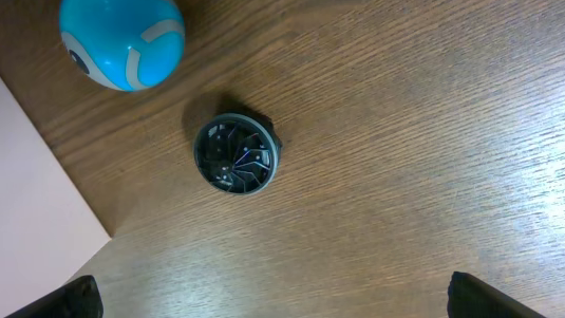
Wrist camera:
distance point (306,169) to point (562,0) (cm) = 15.0
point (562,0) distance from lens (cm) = 16.6
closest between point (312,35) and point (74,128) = point (312,35)
